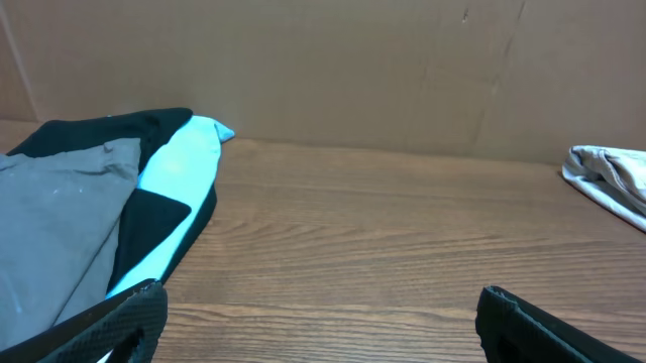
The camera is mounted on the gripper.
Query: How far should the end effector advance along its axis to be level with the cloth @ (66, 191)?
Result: 226 millimeters
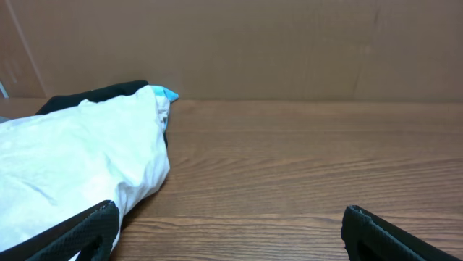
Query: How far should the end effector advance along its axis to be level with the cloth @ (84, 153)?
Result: 177 millimeters
